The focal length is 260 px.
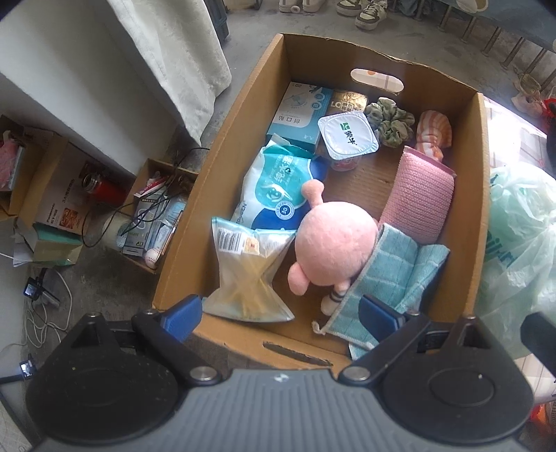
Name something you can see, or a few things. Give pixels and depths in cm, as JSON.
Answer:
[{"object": "yogurt cup", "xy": [348, 137], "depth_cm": 29.4}, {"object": "pink plush", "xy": [335, 240], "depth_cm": 25.5}, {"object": "teal cloth", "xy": [393, 275], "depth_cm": 28.3}, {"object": "cardboard box", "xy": [222, 195], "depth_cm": 28.6}]

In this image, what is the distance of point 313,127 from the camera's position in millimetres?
341

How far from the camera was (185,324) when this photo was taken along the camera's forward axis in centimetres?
11.3

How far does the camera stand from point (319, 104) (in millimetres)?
349

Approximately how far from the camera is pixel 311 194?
11.26 inches

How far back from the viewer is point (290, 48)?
0.302m

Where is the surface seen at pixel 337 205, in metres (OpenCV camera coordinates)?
(0.063, -0.034, 0.277)

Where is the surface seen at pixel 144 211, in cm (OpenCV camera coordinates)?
(-40.9, -7.5, 71.0)

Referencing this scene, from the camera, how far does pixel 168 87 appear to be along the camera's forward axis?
566 millimetres

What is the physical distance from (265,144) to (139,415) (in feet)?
1.179

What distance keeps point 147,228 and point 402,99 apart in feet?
2.349

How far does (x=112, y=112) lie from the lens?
1.822 feet

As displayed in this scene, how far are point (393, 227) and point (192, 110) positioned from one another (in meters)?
0.740

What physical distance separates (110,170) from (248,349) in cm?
82.5

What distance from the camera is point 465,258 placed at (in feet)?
0.710

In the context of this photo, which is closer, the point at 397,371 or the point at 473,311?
the point at 397,371

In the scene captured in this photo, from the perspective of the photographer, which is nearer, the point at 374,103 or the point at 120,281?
the point at 374,103

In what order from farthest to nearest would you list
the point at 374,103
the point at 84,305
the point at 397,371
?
the point at 84,305 > the point at 374,103 > the point at 397,371
